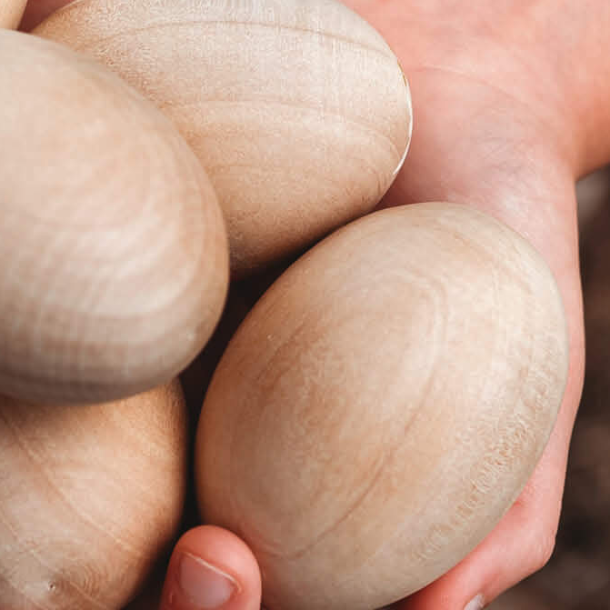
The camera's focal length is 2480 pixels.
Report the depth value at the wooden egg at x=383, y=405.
~33.3 cm
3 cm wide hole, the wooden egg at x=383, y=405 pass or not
no
